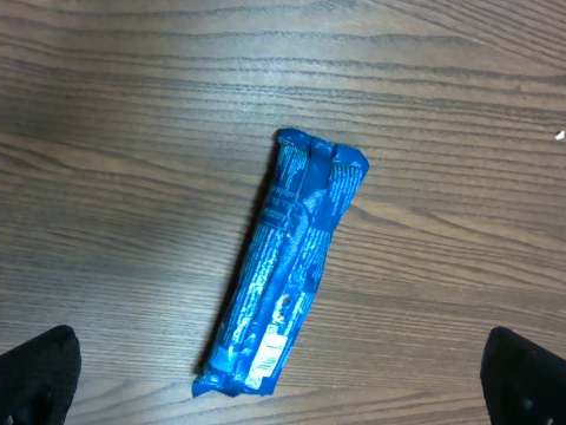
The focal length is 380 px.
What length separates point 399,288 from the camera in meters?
0.307

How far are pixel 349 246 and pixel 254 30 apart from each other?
15.9 cm

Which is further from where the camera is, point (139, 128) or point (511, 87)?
point (511, 87)

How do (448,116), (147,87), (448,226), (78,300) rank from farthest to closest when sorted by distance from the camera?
(448,226), (448,116), (78,300), (147,87)

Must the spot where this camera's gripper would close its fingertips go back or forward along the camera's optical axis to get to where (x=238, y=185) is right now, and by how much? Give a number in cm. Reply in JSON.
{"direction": "forward", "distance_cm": 15.5}

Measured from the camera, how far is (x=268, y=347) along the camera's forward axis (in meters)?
0.263

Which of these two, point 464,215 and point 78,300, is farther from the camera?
point 464,215

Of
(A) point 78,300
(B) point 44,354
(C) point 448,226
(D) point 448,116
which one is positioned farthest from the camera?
(C) point 448,226

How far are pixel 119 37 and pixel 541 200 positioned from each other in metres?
0.331

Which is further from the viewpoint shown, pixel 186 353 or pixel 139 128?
pixel 186 353

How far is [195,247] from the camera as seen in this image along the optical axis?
0.255 metres

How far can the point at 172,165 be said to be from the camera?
236 millimetres

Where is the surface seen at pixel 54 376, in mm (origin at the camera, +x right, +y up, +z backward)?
(-51, -37, -85)

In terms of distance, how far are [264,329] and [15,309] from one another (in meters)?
0.160

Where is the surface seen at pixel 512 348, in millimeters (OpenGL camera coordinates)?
(49, -29, -82)

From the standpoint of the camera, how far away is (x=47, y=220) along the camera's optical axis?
8.97 inches

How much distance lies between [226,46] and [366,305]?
21.2cm

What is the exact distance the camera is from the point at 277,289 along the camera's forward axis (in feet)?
0.818

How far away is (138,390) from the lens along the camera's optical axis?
27.8 centimetres

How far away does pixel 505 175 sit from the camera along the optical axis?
29.8 centimetres

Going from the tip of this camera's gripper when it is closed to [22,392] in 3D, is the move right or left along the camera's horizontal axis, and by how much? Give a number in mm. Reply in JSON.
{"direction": "left", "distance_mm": 49}

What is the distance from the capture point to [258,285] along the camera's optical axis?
0.810 ft

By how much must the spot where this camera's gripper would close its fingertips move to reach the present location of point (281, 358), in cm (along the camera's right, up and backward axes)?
(0.1, -6.9, -17.4)

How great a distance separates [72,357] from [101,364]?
201 mm

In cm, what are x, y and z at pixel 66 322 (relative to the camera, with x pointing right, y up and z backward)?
(-14.4, -7.3, -25.0)

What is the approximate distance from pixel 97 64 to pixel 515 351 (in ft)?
0.751

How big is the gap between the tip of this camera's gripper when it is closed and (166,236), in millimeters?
171
